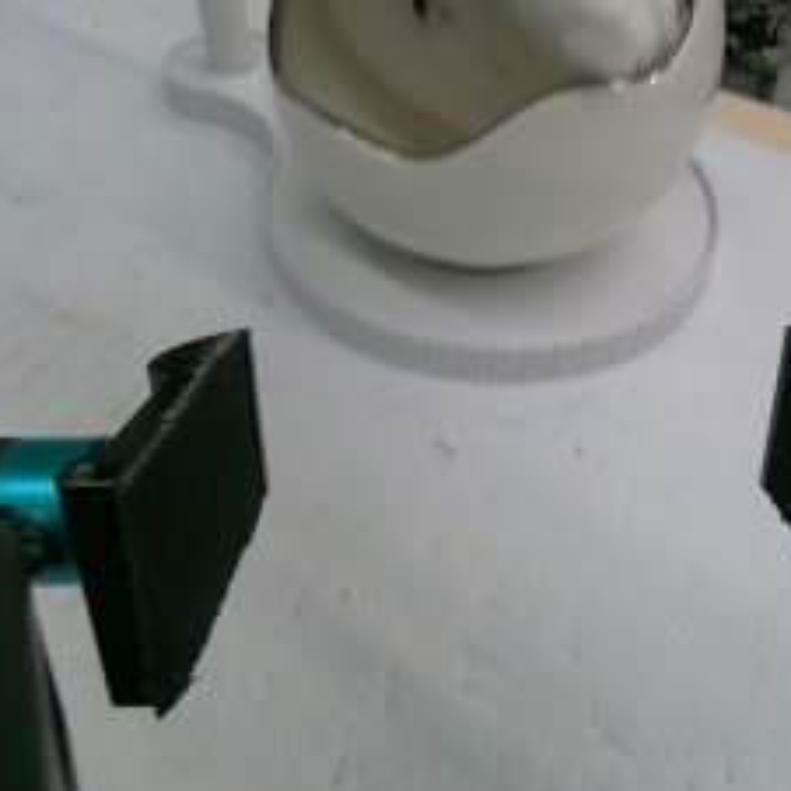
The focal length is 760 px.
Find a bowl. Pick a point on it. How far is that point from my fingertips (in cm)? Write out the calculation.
Where the fingertips would meet: pixel (514, 463), depth: about 11.2 cm
Bowl: pixel (488, 155), depth: about 19.0 cm
Ahead = object depth - fingertip depth = 19.0 - 11.2 = 7.8 cm
Right of the fingertips: about 0.0 cm
Down from the fingertips: about -7.2 cm
Distance = sqrt(ahead^2 + right^2 + down^2) = sqrt(7.8^2 + 0.0^2 + (-7.2)^2) = 10.6 cm
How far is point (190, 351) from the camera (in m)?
0.101
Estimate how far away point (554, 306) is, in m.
0.246
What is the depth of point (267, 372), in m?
0.240
